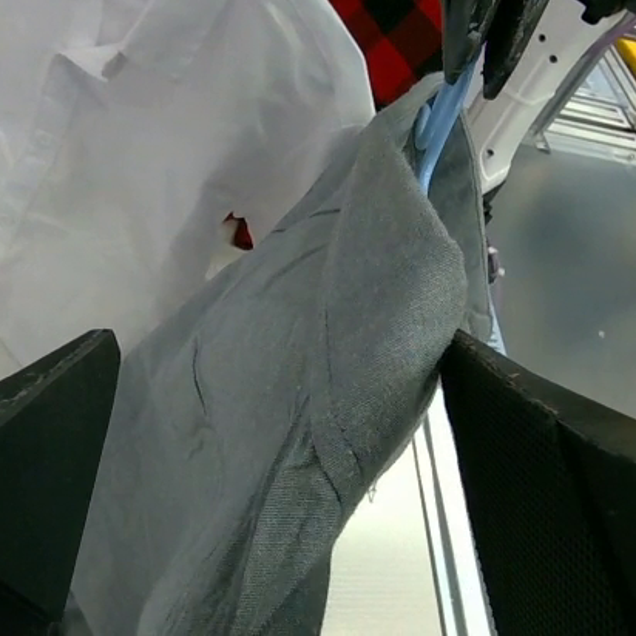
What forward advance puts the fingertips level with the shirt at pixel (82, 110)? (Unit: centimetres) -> 30.5
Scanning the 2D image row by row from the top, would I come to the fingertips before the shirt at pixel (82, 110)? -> no
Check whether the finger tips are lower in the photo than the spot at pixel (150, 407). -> no
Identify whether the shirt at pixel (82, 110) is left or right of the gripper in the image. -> left
